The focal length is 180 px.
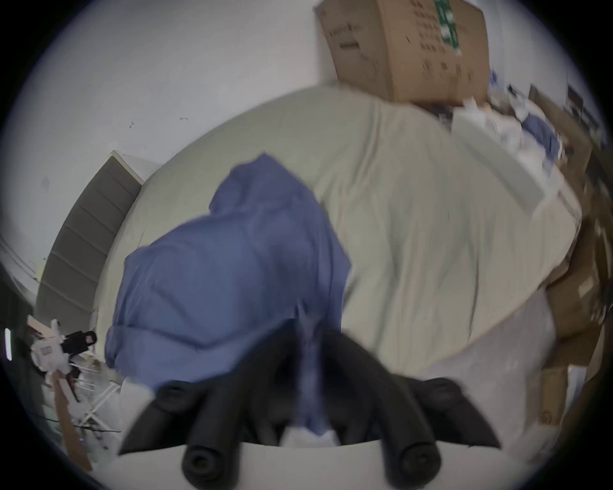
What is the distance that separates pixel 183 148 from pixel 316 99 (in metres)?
0.896

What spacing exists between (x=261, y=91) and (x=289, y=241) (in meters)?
1.001

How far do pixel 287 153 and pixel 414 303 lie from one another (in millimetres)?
403

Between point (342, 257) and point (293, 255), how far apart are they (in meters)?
0.067

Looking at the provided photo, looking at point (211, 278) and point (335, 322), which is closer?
point (335, 322)

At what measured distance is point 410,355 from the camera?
0.154 metres

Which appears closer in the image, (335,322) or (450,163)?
(335,322)

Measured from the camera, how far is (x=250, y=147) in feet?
1.591

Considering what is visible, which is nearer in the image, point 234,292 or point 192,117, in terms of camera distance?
point 234,292

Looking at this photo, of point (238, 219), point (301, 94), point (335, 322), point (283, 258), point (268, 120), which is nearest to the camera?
point (335, 322)

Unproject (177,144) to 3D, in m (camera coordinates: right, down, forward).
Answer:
(-0.827, -0.653, 0.860)

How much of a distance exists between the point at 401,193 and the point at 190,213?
480mm

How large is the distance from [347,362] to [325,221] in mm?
219

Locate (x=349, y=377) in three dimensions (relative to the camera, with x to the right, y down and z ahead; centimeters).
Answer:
(1.6, 4.8, 5.3)

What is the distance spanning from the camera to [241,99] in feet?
2.494

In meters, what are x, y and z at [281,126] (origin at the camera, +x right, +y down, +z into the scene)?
(-0.082, -0.392, 0.510)

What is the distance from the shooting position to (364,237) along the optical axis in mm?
239

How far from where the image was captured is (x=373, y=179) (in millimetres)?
284

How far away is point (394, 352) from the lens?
161 millimetres

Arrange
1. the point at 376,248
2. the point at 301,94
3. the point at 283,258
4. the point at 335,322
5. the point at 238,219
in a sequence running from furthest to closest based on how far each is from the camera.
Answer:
the point at 301,94, the point at 238,219, the point at 283,258, the point at 376,248, the point at 335,322

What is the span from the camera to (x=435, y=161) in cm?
26.7

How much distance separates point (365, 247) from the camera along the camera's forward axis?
23.2 cm

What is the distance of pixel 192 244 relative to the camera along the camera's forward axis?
0.320 m
